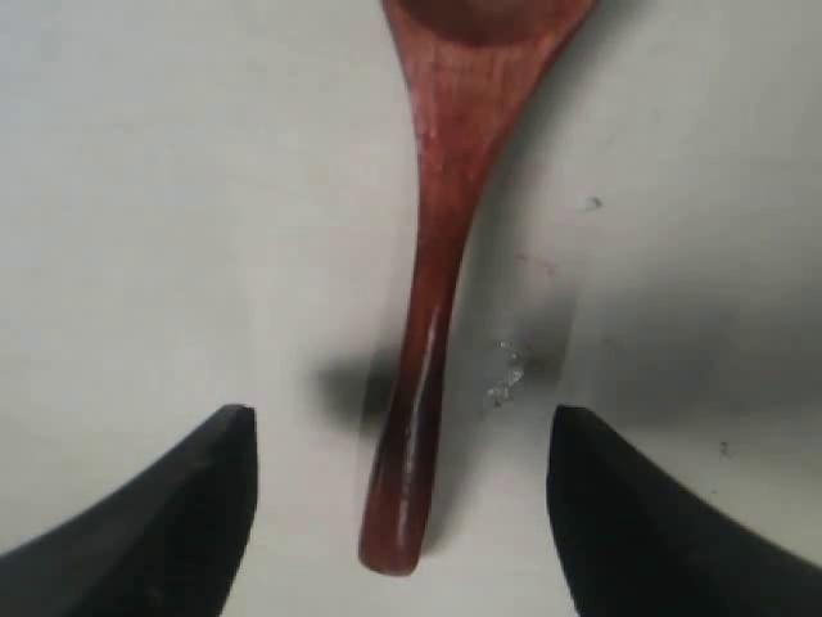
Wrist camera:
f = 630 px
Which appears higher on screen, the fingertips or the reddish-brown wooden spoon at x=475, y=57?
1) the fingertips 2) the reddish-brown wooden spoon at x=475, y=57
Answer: 2
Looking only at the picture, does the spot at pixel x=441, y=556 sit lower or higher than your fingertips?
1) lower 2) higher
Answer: 1
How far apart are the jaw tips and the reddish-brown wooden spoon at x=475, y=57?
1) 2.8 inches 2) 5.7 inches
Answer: 1
